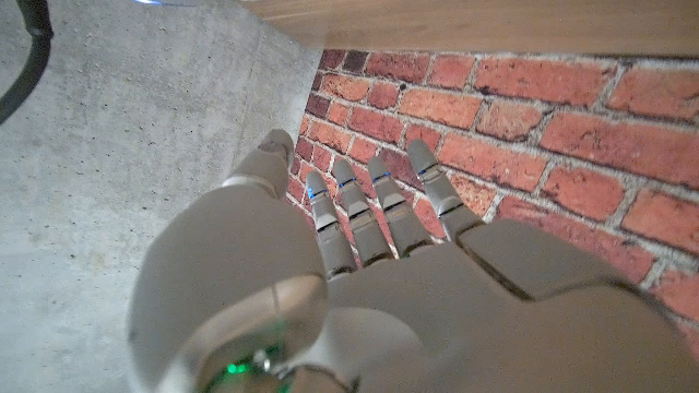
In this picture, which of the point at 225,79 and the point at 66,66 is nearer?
the point at 66,66

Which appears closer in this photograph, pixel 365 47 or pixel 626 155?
pixel 626 155

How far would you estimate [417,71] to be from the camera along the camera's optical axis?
0.56 m

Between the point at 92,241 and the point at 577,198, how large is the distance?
108.5 centimetres

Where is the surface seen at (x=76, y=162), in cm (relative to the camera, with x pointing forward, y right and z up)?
(58.7, -64.3, 8.9)

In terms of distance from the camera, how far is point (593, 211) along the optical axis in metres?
0.36

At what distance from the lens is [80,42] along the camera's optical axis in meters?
0.52

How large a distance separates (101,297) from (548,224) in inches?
44.30

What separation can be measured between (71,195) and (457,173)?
2.988 ft

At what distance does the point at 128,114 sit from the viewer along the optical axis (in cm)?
61.5

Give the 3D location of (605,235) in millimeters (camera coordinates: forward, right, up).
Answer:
(349, 375, -43)

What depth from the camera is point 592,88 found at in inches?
14.31

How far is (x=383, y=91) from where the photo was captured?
627mm

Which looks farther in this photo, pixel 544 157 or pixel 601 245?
pixel 544 157

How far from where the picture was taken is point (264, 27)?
2.445ft

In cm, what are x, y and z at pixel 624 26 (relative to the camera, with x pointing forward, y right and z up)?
(29.8, 34.3, 19.8)

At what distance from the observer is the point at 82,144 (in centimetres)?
58.1

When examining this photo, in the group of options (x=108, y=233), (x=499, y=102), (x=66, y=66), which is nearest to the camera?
(x=499, y=102)

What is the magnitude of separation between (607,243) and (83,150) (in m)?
1.05

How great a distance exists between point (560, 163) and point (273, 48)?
31.63 inches

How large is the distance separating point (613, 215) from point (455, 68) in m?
0.35

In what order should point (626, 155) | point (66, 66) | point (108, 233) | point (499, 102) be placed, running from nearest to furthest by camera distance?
point (626, 155) → point (499, 102) → point (66, 66) → point (108, 233)

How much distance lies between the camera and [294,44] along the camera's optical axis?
2.700 ft
